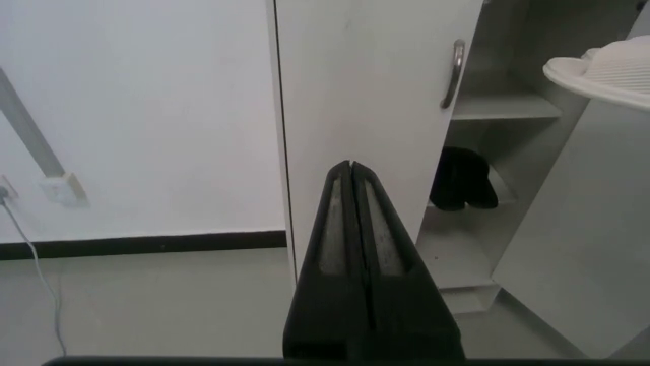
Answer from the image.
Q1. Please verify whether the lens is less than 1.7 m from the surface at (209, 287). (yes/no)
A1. yes

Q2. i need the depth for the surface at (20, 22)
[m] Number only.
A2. 0.606

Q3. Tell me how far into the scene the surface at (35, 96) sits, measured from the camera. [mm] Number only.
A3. 691

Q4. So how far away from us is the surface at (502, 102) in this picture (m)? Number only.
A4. 0.595

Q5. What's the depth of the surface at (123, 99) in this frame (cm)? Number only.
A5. 70.8

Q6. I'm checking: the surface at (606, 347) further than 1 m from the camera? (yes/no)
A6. no

